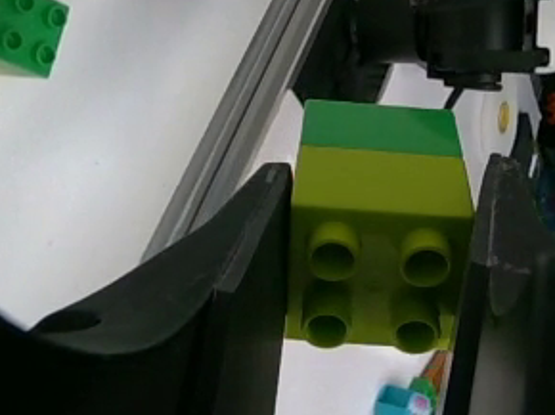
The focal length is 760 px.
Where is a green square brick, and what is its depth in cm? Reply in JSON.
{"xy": [383, 218], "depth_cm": 12.8}
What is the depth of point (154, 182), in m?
0.417
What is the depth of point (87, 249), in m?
0.376
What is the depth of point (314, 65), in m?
0.543
